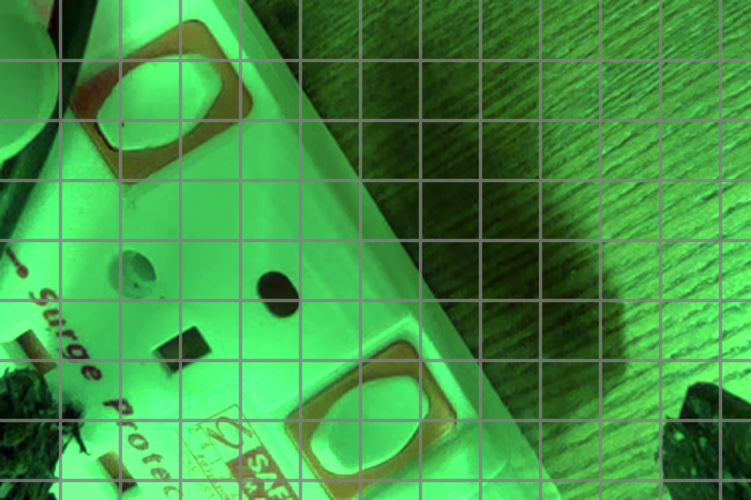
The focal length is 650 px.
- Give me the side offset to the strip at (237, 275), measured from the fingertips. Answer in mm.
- Best guess: 18 millimeters left.
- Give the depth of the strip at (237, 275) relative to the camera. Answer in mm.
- 91 millimeters, roughly.
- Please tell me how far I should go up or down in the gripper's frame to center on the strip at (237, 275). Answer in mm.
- Roughly 20 millimeters up.
